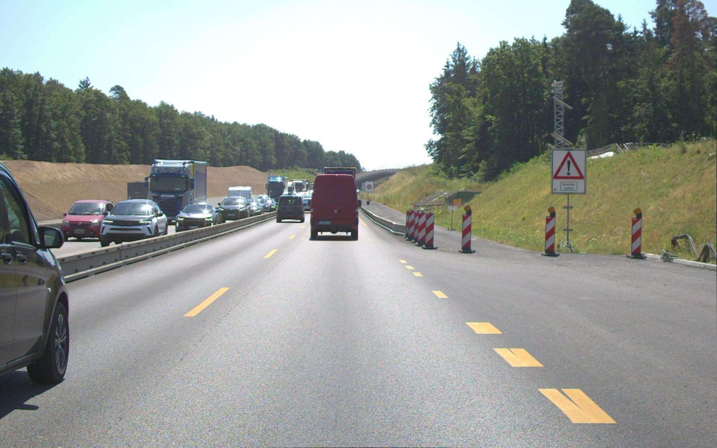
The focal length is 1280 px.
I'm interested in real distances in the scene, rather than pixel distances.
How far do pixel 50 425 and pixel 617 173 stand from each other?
58738 millimetres

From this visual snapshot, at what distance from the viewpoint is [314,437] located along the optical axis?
8.31 m

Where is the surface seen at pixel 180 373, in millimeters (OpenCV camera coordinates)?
(-1570, 1372, 11427)

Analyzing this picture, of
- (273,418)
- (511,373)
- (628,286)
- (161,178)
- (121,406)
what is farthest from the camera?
(161,178)

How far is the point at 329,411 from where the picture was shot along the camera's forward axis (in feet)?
30.9

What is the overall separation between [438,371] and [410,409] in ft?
6.97

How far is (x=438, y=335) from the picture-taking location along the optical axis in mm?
14887

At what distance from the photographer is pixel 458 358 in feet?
41.8

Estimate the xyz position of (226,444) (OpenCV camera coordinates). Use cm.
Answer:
(-82, 141, 811)

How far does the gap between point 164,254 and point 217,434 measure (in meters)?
26.3

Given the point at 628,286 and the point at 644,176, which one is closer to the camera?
the point at 628,286

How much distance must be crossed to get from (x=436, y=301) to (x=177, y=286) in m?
5.37

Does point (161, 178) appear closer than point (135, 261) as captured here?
No

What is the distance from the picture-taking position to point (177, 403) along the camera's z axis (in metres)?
9.75

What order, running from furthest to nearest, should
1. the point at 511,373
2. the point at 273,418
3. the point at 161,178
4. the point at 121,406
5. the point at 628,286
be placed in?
the point at 161,178 → the point at 628,286 → the point at 511,373 → the point at 121,406 → the point at 273,418

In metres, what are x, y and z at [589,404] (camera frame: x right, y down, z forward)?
(1.80, 1.41, 9.87)

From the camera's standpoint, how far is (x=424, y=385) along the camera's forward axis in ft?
35.3

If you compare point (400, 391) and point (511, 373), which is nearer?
point (400, 391)

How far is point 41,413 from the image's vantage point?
30.4 feet

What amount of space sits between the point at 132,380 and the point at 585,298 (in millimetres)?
11648

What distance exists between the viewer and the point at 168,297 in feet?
65.6

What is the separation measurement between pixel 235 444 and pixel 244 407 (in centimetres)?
161

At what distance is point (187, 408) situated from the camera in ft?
31.0
